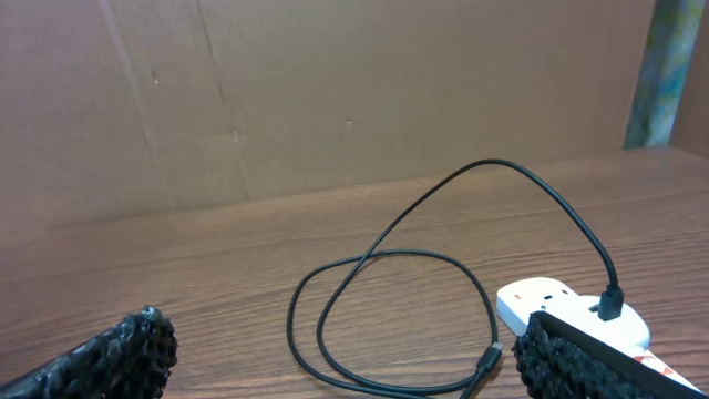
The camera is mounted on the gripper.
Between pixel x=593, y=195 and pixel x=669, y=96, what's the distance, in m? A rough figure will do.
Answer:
0.28 m
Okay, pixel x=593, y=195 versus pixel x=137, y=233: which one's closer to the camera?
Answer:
pixel x=593, y=195
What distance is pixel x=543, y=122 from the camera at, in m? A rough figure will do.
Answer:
0.61 m
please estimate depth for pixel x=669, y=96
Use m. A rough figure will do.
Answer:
0.60 m
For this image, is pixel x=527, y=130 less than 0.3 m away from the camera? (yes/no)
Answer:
no
